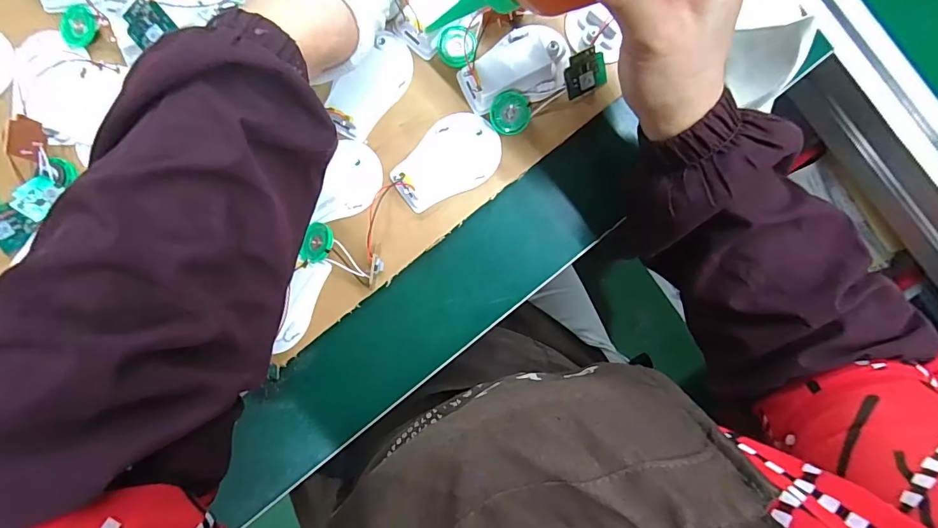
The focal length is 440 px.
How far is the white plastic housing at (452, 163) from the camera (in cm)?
31.6
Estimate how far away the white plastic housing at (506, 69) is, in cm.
31.5
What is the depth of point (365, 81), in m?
0.31
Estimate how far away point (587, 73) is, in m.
0.31
